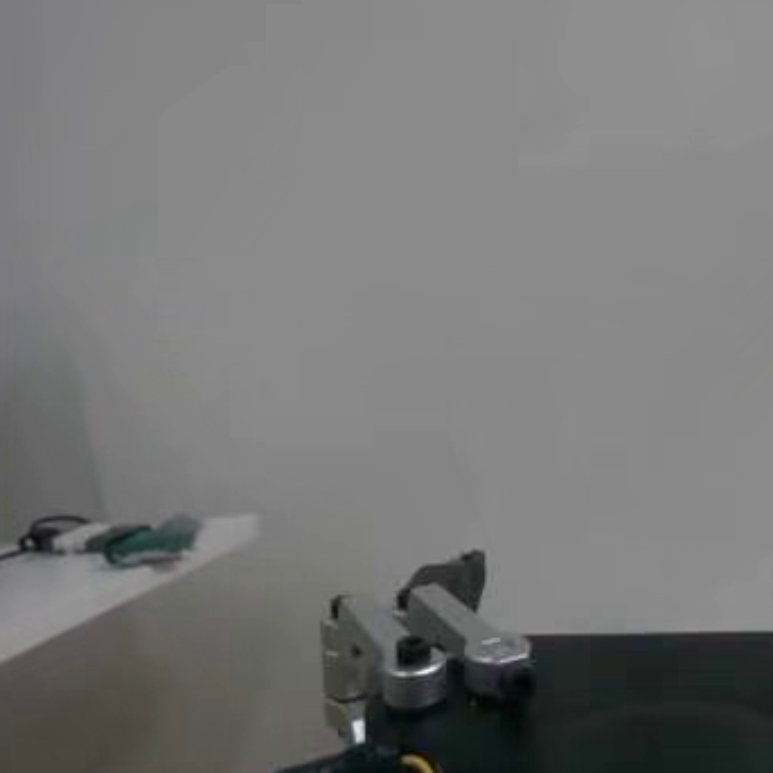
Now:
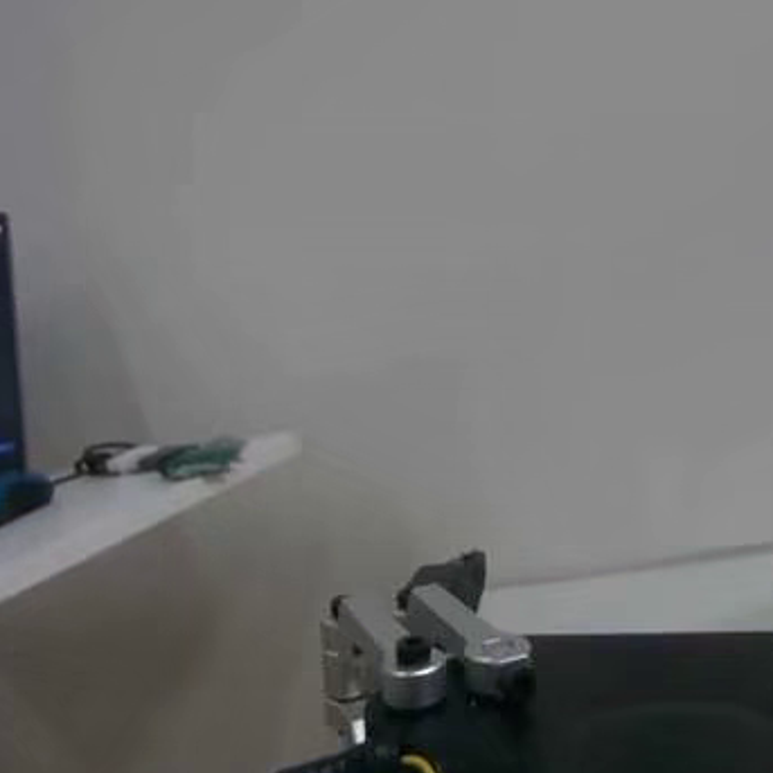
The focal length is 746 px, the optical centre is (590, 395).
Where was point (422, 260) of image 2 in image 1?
[400, 345]
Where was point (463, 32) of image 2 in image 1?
[455, 128]
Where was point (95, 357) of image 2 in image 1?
[57, 424]
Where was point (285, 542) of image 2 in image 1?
[236, 626]
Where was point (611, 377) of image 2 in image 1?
[584, 473]
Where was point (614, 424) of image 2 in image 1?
[584, 521]
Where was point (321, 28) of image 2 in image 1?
[315, 115]
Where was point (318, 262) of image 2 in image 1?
[295, 341]
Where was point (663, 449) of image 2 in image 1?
[634, 549]
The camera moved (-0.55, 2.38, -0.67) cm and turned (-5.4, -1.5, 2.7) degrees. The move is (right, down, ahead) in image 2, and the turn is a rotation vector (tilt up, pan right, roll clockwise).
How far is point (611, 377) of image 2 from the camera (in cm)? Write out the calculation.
Match in image 1: (584, 473)
Lens distortion: small
Without the rotation = (584, 473) rotated by (5.4, 1.5, -2.7) degrees = (606, 402)
Parallax in y = 402 - 377 = 25 px
Pixels from centre = 402 - 395 = 7 px
Depth = (focal length * move down - pixels from centre * move ahead) / parallax = (746 * 2.38 - 7 * (-0.67)) / 25 = (1775.48 - (-4.69)) / 25 = 1780.17 / 25 = 71.2 cm
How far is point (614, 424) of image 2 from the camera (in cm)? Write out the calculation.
Match in image 1: (584, 521)
Lens distortion: small
Without the rotation = (584, 521) rotated by (5.4, 1.5, -2.7) degrees = (608, 449)
Parallax in y = 449 - 424 = 25 px
Pixels from centre = 449 - 395 = 54 px
Depth = (focal length * move down - pixels from centre * move ahead) / parallax = (746 * 2.38 - 54 * (-0.67)) / 25 = (1775.48 - (-36.18)) / 25 = 1811.66 / 25 = 72.5 cm
